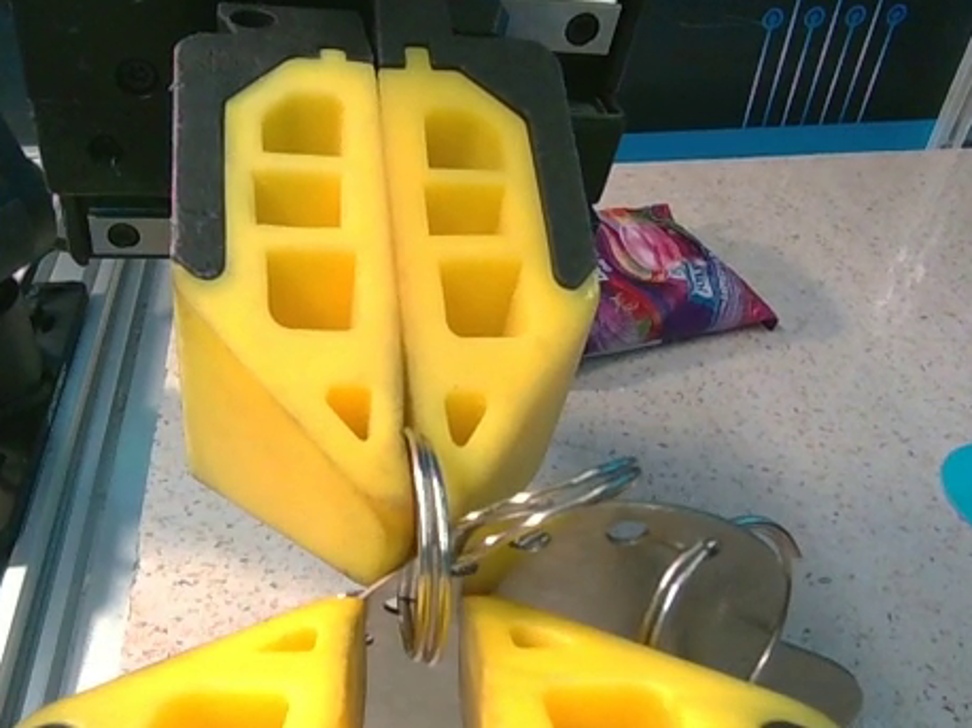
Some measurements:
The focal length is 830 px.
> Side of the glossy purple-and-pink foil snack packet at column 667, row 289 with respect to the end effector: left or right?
Right, no doubt.
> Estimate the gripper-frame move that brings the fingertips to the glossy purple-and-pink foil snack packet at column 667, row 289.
The gripper should go 15.1 cm right, 11.9 cm down and 37.2 cm forward.
